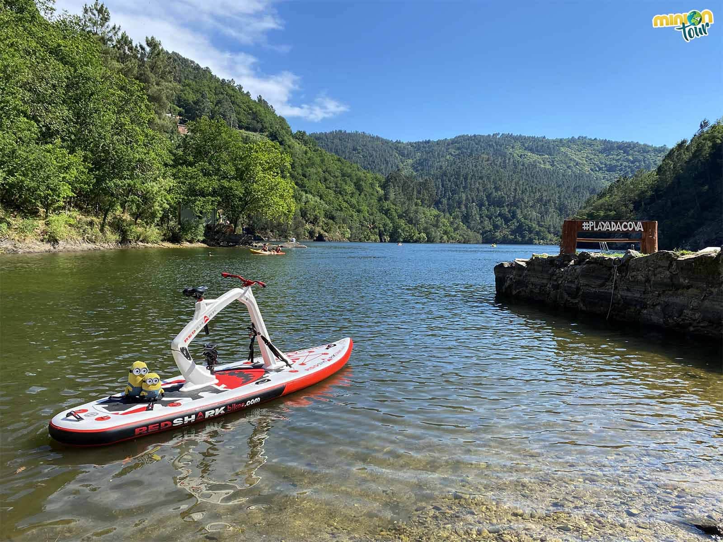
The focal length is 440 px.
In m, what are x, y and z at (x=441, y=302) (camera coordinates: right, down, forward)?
(4.73, 1.88, 25.84)

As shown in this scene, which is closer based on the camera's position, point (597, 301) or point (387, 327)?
point (387, 327)

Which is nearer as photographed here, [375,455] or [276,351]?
[375,455]

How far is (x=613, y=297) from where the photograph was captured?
69.3 feet

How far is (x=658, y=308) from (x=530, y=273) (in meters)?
8.98

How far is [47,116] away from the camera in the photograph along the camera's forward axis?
157 feet

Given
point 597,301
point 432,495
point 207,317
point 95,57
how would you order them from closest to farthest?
1. point 432,495
2. point 207,317
3. point 597,301
4. point 95,57

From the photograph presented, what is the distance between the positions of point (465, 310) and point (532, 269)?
23.1ft

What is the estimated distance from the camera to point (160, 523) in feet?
18.0

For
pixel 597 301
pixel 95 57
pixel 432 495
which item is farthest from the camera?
pixel 95 57

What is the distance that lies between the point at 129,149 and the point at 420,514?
200 ft

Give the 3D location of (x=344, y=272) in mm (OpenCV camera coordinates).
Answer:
(-1672, 152, 42094)

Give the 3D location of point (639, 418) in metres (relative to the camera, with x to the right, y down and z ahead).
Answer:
(6.03, 3.19, 9.49)

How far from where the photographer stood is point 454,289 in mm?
32750

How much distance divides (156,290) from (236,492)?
2110cm

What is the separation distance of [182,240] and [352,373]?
223 feet

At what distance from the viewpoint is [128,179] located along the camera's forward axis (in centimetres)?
5575

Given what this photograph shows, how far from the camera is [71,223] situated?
51.2 metres

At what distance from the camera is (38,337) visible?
14.0 metres

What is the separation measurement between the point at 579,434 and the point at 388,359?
617 cm

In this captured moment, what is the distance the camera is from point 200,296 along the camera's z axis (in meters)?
9.29

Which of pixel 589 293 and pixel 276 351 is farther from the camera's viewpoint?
pixel 589 293

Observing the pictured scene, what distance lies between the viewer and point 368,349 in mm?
14852
